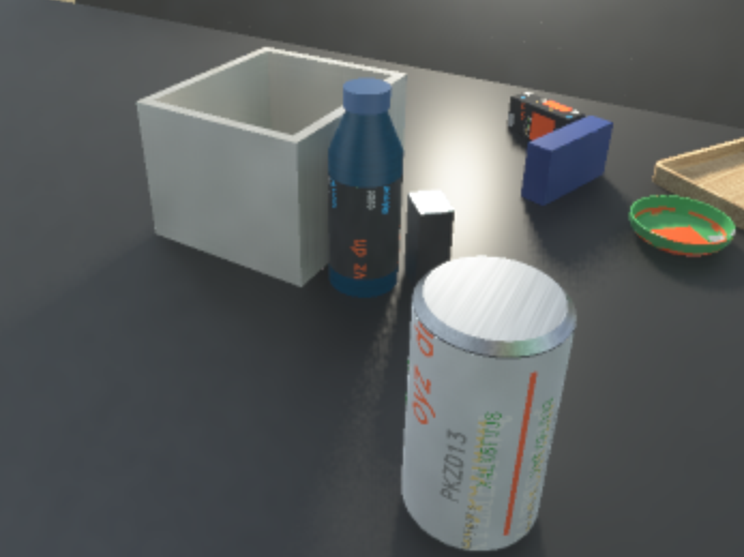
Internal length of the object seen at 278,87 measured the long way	13.8 centimetres
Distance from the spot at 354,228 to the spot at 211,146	11.5 centimetres
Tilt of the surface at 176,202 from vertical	0 deg
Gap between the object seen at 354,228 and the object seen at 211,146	0.7 centimetres
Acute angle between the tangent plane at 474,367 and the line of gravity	0 deg
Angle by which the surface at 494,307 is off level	0 deg
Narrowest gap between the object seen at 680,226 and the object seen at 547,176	6.0 centimetres
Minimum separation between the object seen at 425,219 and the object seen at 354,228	0.6 centimetres
